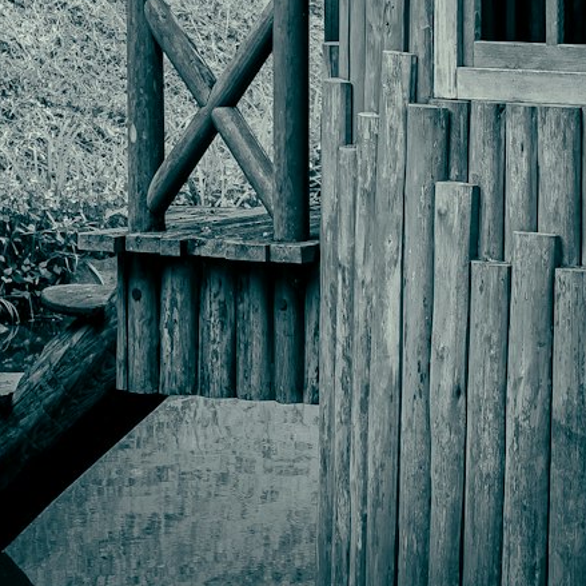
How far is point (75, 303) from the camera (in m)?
8.844
